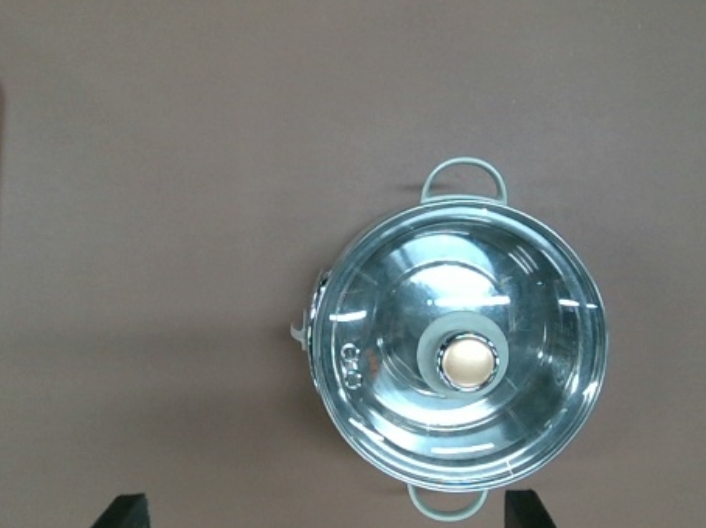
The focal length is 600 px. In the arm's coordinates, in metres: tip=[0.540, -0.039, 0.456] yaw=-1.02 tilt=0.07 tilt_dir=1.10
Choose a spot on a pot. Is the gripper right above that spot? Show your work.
Pot: at (451, 334)
Where the gripper would land: (367, 325)
Gap right in the image ≈ 0.067 m
Gap up in the image ≈ 0.004 m
Image right, in the arm's axes = (cos(yaw), sin(yaw)) = (cos(-1.02), sin(-1.02)) = (0.523, -0.852)
Image up, in the arm's axes = (-sin(yaw), cos(yaw)) = (0.852, 0.523)
Move = gap right * image right + gap up * image up = 0.067 * (0.523, -0.852) + 0.004 * (0.852, 0.523) = (0.038, -0.055) m
Target = tip + move = (0.540, -0.039) + (0.038, -0.055) = (0.578, -0.094) m
Length of the move = sqrt(0.038^2 + (-0.055)^2) = 0.067 m
Lined up (within 0.02 m)? 0.067 >= 0.02, so no
